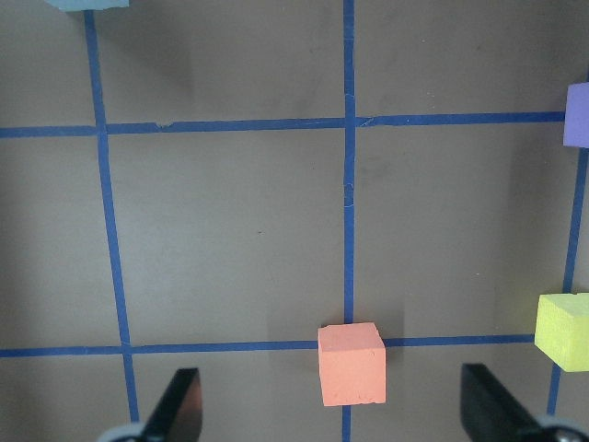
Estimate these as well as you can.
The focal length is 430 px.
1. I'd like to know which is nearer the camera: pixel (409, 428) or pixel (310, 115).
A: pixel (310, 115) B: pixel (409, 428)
A
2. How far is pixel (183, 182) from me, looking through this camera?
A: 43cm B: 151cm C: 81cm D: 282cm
A
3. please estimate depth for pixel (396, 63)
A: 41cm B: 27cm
A
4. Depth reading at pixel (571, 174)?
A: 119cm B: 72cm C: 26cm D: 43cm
D
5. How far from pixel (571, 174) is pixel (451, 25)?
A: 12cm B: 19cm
B
